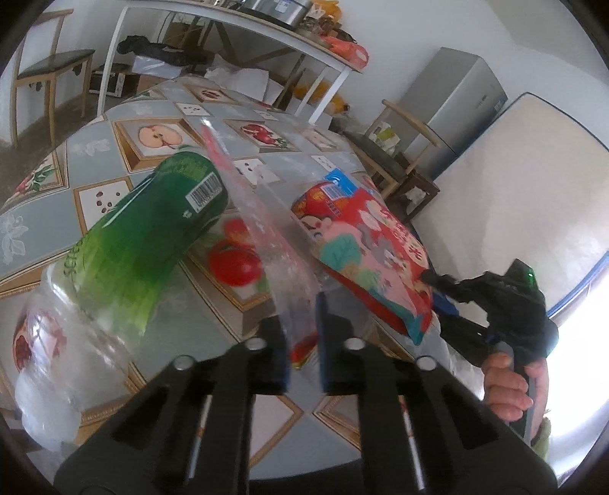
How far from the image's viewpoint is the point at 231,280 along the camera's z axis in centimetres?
18.7

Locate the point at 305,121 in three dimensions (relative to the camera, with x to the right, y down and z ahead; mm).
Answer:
(-1, -369, 650)

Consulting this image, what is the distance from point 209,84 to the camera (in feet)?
1.66

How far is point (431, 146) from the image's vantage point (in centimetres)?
118.6

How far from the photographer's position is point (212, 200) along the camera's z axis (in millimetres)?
150

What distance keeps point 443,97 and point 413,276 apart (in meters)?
1.99

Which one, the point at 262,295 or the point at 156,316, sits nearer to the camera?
the point at 156,316

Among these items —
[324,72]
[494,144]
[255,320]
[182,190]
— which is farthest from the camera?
[494,144]

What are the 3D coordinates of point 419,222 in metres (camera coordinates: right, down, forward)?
(0.972, -0.166, 1.832)

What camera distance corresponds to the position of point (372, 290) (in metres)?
0.18

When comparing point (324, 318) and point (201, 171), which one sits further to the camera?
point (201, 171)

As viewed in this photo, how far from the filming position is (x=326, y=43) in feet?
2.31

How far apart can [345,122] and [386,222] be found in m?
1.83

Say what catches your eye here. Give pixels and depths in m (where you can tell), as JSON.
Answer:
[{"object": "clear plastic bag", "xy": [263, 228]}, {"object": "green label", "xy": [152, 232], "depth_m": 0.107}, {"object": "grey fridge", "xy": [452, 102], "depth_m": 1.376}, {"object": "mattress", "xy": [522, 182]}]

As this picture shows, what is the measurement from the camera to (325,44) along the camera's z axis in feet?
2.31

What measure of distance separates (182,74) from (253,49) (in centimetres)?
98.1

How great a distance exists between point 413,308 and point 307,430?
0.13 metres

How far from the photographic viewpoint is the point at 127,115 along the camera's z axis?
0.790 ft
